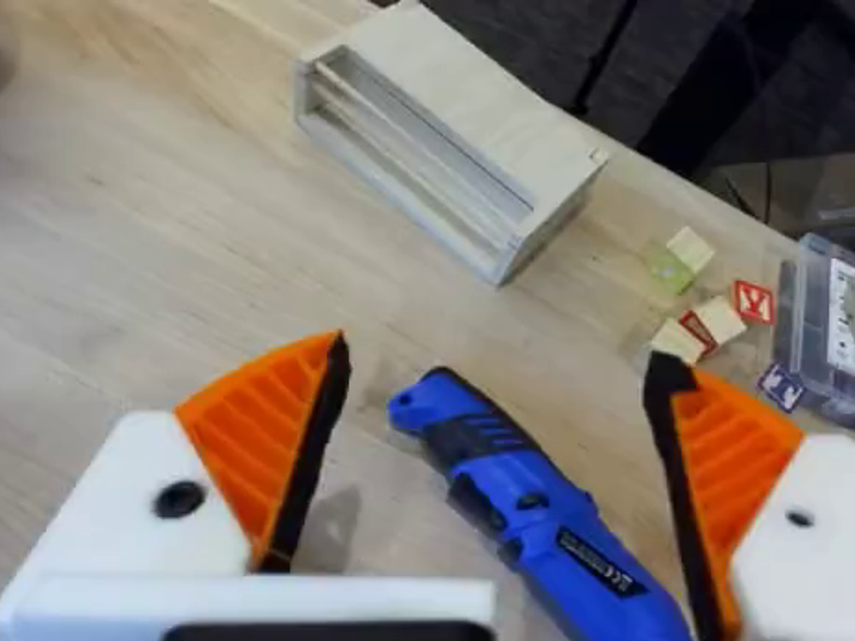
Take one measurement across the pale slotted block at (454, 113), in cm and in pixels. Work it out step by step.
Real span: about 12.1 cm
Opposite edges: (388, 198), (495, 62)
Apparent span = sqrt((495 - 388)^2 + (198 - 62)^2) = 173 px
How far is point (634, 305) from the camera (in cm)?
46.7
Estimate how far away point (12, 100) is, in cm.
40.7
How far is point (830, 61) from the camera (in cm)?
240.6
